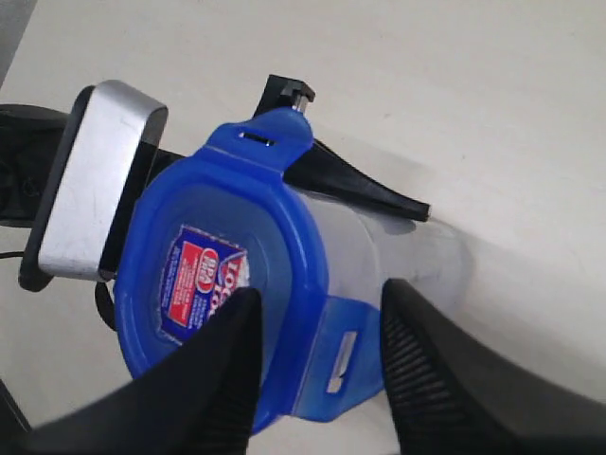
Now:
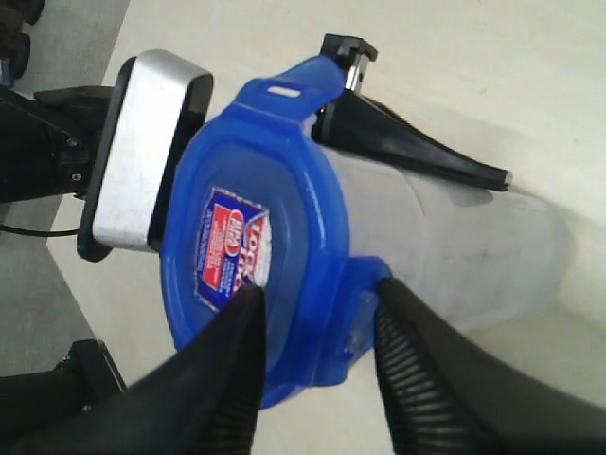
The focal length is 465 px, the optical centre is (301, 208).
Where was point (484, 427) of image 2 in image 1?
on the gripper
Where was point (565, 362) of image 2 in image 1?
hidden
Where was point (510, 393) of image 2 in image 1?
on the gripper
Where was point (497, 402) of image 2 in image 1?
on the gripper
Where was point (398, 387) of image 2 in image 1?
on the gripper
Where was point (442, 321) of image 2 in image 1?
on the gripper
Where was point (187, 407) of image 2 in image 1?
on the gripper
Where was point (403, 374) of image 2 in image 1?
on the gripper
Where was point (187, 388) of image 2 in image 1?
on the gripper
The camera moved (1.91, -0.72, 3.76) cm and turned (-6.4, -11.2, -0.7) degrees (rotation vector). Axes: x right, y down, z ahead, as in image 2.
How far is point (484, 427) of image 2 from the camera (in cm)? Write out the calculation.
Match in image 1: it moves with the camera, so can't triangulate
Depth ≈ 5.5 cm
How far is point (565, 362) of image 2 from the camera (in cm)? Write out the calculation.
Match in image 1: hidden, so can't triangulate
Depth ≈ 22.8 cm
